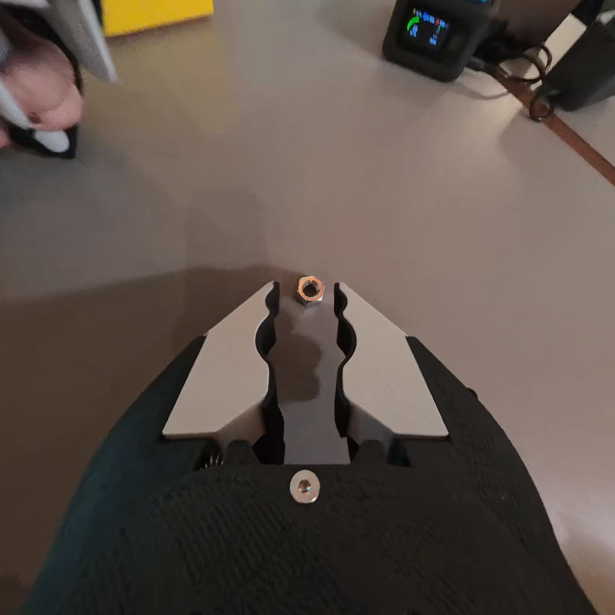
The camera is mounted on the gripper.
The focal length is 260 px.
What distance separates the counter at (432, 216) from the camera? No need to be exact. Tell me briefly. The counter at (432, 216) appears at a camera distance of 193 millimetres.
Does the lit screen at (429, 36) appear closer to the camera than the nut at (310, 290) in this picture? Nope.
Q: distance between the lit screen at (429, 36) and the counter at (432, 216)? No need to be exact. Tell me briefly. The distance from the lit screen at (429, 36) to the counter at (432, 216) is 156 millimetres.
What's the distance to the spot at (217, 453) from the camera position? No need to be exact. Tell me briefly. The z-distance from the camera to the spot at (217, 453) is 65 millimetres.
